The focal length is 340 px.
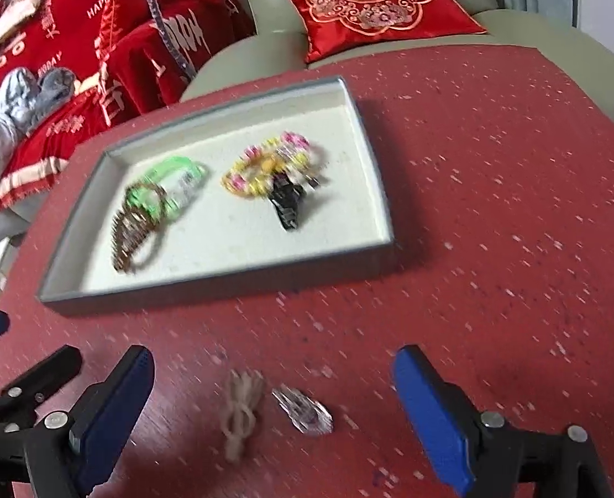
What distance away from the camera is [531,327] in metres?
0.167

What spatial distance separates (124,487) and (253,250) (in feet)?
0.631

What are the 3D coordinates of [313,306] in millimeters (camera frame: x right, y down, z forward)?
(4, 36, 210)

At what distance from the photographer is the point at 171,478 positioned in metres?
0.158

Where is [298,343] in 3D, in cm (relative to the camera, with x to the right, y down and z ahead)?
(-0.5, 5.6, 19.8)

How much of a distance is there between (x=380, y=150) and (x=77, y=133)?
971 mm

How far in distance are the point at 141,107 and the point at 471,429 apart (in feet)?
2.931

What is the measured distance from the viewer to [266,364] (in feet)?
0.637

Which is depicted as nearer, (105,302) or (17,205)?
(105,302)

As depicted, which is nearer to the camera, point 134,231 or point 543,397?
point 543,397

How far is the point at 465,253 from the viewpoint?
0.679 ft

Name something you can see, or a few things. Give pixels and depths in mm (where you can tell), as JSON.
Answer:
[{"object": "beige knotted hair tie", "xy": [242, 413]}, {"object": "red speckled round table", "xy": [530, 214], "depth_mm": 210}, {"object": "beaded bracelet", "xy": [270, 164]}, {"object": "clear crystal clip", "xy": [303, 413]}, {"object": "green bangle", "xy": [176, 175]}, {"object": "grey-rimmed tray", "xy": [226, 283], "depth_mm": 206}]

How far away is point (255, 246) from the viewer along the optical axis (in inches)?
9.60

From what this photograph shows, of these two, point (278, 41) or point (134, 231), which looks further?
point (278, 41)

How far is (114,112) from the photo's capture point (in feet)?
2.321

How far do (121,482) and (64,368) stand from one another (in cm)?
9.4

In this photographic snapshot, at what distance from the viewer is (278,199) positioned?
0.783 feet

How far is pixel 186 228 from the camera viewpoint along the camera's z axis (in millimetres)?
272
